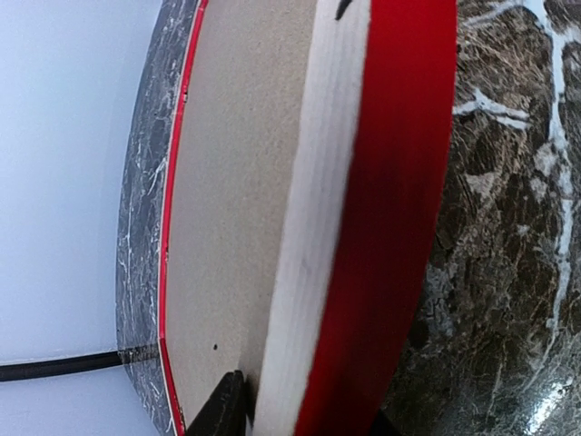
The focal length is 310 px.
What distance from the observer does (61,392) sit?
20.61 inches

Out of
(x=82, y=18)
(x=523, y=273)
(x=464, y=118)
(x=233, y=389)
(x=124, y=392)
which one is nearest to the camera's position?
(x=233, y=389)

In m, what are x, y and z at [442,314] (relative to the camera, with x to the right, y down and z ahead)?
(0.082, 0.049, 0.140)

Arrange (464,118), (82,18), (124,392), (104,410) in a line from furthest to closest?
(124,392) > (104,410) > (82,18) > (464,118)

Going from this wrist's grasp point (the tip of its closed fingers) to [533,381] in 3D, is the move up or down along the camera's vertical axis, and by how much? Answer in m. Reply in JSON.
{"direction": "down", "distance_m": 0.023}

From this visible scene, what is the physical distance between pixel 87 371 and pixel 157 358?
15.20 inches

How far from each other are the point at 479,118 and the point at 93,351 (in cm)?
87.5

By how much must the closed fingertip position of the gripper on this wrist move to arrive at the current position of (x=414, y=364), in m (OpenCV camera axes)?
(0.071, 0.027, 0.057)

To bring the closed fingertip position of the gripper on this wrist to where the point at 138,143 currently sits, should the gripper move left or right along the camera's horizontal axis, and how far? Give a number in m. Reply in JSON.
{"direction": "left", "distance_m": 0.247}

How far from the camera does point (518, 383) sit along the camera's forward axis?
0.346 ft

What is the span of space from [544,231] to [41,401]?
0.86 m

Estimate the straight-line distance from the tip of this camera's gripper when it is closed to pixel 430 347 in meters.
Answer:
0.09

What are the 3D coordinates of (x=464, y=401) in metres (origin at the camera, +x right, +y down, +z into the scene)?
(0.096, 0.096, 0.125)

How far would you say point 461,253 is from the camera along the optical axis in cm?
13.4

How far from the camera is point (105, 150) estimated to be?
21.19 inches

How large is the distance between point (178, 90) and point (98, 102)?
0.847ft

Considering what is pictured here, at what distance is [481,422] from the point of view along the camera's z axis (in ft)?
0.38

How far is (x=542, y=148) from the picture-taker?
0.10 metres

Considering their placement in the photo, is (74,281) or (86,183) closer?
(86,183)

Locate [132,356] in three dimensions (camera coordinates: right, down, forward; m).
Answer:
(-0.307, 0.282, 0.547)

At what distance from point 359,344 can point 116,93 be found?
625 mm

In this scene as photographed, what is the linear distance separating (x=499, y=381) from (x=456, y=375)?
0.080ft

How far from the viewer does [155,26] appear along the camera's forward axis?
468 mm

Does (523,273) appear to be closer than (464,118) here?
Yes

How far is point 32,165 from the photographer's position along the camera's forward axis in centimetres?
44.9

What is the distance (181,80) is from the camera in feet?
1.19

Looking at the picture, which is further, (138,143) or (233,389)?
(138,143)
